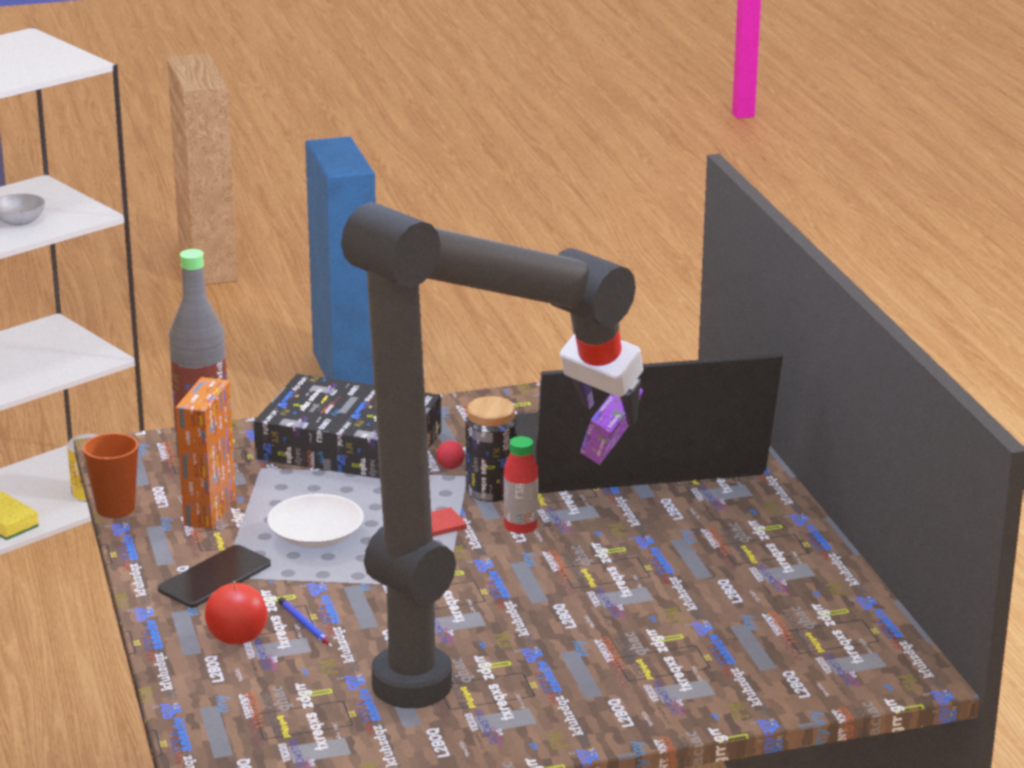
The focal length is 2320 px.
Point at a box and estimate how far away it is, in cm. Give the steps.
Location: (206, 452)
Opposite edges: (201, 377), (210, 528)
Span in pixels = √((210 - 201)² + (528 - 377)²) = 151 px
Actual span ≈ 19.9 cm
Depth = focal length × actual span / span in pixels = 2320 × 19.9 / 151 = 305.7 cm
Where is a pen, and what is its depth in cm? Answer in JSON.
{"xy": [303, 621], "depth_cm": 284.2}
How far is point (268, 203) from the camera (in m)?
5.741
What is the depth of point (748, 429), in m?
3.141
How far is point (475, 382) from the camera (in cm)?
484.9
